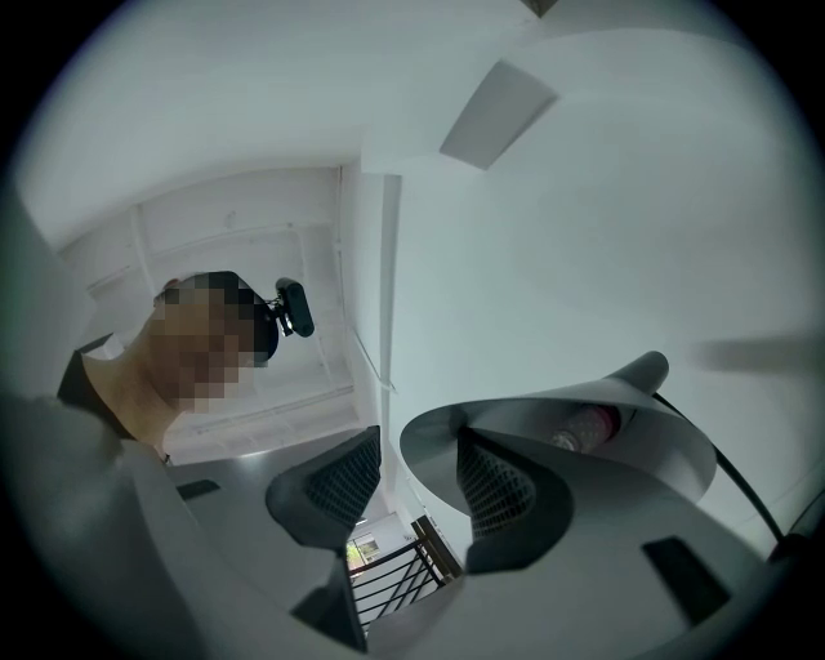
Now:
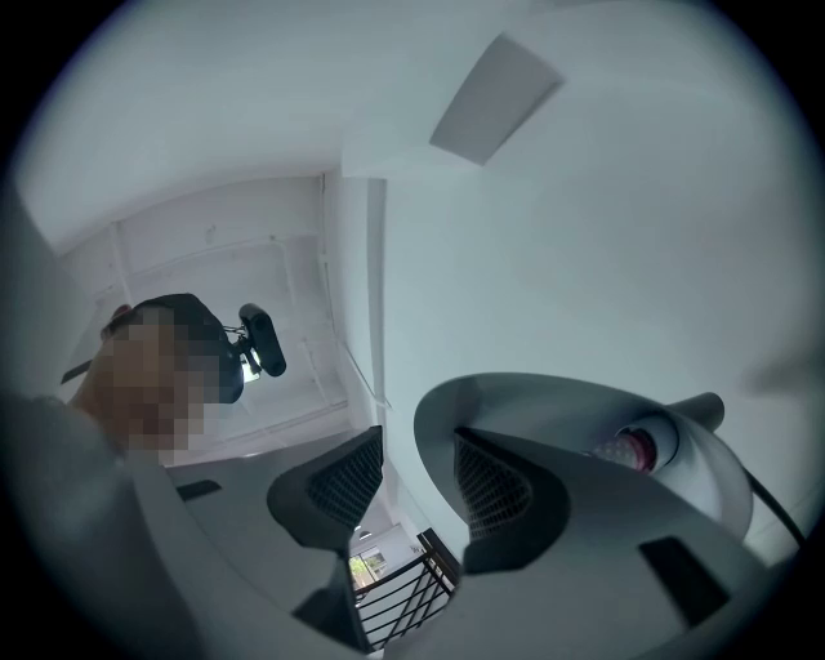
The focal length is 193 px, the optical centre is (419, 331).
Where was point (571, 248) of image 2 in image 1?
[555, 245]
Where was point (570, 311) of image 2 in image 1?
[552, 299]
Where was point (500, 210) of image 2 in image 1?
[499, 211]
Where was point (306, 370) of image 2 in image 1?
[315, 354]
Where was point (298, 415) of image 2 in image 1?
[305, 398]
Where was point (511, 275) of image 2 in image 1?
[505, 267]
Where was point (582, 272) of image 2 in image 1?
[563, 266]
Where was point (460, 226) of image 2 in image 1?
[465, 223]
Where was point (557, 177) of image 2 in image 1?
[547, 184]
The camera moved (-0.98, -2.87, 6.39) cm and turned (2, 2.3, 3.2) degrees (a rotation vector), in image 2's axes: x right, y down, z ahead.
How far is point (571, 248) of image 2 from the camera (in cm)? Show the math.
Same point in image 1: (555, 245)
Lens distortion: too large to triangulate
Depth ≈ 23.2 cm
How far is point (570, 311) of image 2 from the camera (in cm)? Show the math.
Same point in image 1: (552, 299)
Lens distortion: too large to triangulate
Depth ≈ 25.9 cm
